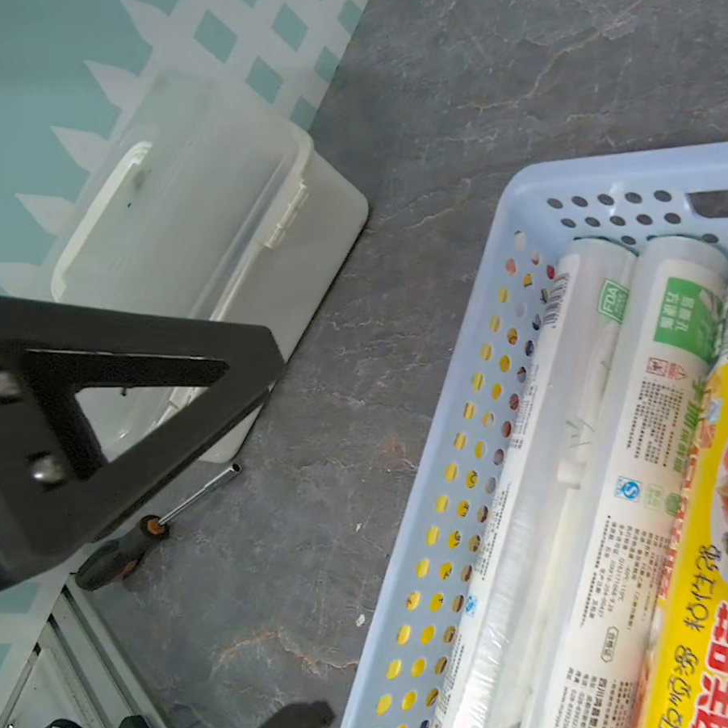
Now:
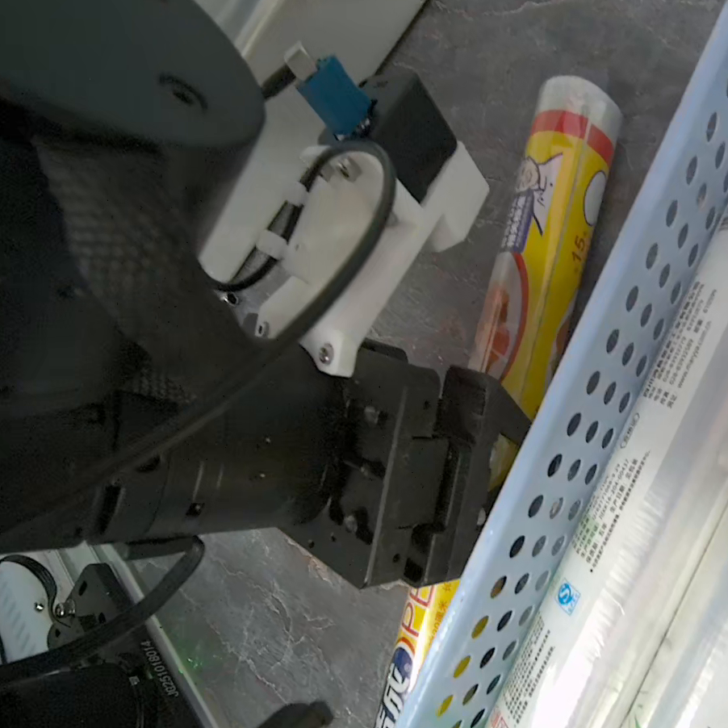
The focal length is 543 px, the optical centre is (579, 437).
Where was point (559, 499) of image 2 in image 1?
[455, 533]
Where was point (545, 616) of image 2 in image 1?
[460, 628]
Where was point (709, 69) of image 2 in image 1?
[497, 235]
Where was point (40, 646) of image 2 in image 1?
out of view
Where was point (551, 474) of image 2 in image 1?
[440, 513]
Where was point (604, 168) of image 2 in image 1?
hidden
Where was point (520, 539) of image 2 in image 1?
[423, 565]
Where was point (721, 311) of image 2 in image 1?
[543, 378]
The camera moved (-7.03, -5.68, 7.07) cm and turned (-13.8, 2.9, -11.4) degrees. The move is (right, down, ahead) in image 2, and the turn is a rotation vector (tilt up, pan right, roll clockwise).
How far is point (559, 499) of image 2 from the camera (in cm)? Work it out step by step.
In image 1: (455, 533)
Lens distortion: small
Without the rotation = (455, 533) rotated by (13.8, -2.9, 11.4) degrees = (423, 373)
Parallax in x = 423 - 559 = -136 px
Pixels from centre = 423 - 579 = -156 px
Depth = (focal length · move right - pixels from centre · move ahead) / parallax = (543 · (-7.03) - (-156) · 7.07) / (-136) = (-3817.29 - (-1102.92)) / (-136) = -2714.37 / (-136) = 20.0 cm
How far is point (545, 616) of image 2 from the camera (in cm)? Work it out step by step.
In image 1: (460, 628)
Lens distortion: small, but non-square pixels can throw off triangulation
Estimated depth ≈ 20.4 cm
